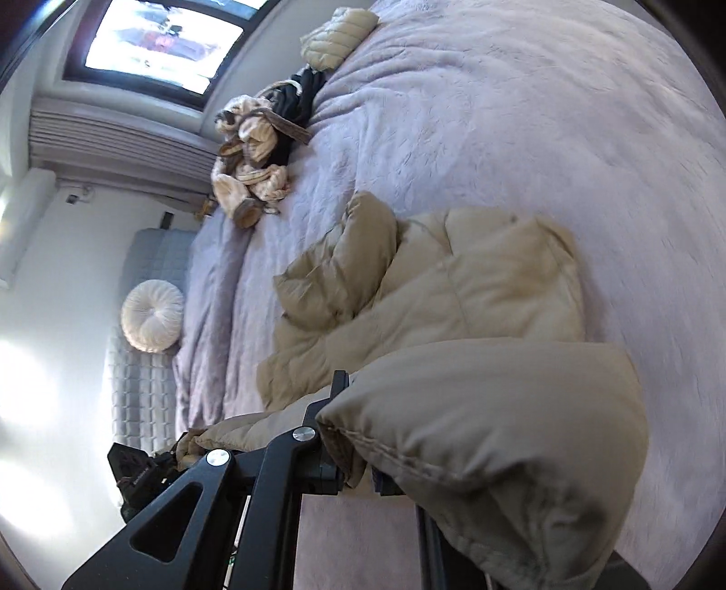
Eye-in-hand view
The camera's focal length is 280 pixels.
Tell me: the point at (254, 345) or the point at (426, 312), which is nearer the camera?
A) the point at (254, 345)
B) the point at (426, 312)
B)
Report the depth value at the point at (277, 253).
A) 64.2 cm
B) 136.0 cm
A)
how far away is the point at (419, 212) from the camera in this shot
A) 61.1 cm
B) 110.3 cm
C) 33.8 cm
D) 18.7 cm
C)
How much more distant than the point at (591, 253) is the point at (353, 142)?
A) 20.9 cm
B) 29.6 cm
C) 14.7 cm
B)
Estimate how far from the lens the point at (301, 123) is.
A) 61.9 cm
B) 28.8 cm
A)
How far do you reckon the point at (353, 142) is from the point at (426, 312)?
A) 62.9 cm
B) 40.4 cm
B)
I need the actual distance from the point at (419, 212) to the point at (301, 123), not the on-screen one.
A) 52.8 cm
B) 16.2 cm
C) 29.2 cm
D) 95.4 cm
A)
